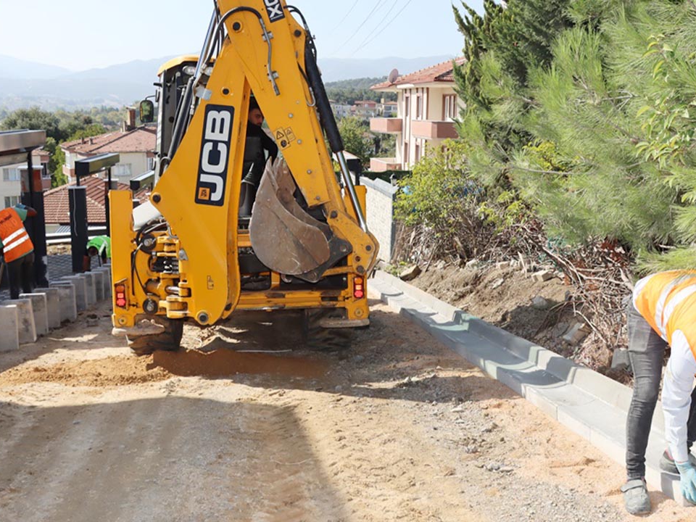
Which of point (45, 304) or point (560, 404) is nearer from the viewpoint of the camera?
point (560, 404)

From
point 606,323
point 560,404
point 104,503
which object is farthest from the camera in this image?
point 606,323

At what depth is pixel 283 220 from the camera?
6.90 metres

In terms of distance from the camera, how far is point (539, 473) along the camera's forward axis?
4.99 m

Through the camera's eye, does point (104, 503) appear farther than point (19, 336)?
No

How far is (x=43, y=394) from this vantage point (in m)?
7.00

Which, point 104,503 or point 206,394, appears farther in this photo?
point 206,394

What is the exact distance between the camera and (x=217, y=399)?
6.71 meters

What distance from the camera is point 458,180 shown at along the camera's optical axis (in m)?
12.3

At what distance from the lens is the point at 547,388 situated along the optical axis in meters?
6.52

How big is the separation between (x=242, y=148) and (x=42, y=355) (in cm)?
348

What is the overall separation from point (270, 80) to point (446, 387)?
3139 mm

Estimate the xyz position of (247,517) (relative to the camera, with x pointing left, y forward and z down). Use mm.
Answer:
(567, 4455, 1450)

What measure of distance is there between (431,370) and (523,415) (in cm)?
152

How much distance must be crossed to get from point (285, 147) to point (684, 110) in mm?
3624

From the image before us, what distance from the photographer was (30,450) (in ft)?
18.3

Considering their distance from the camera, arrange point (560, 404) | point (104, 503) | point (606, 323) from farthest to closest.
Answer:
point (606, 323)
point (560, 404)
point (104, 503)

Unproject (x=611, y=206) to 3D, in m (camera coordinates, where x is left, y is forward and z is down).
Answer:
(-1.91, 5.63, -0.40)

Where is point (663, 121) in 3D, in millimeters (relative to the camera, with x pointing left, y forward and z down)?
(-1876, 4608, -831)

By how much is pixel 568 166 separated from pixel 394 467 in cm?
355

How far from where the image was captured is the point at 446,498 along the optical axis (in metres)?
4.66

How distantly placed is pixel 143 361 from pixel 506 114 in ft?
14.6

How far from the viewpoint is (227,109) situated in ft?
23.1
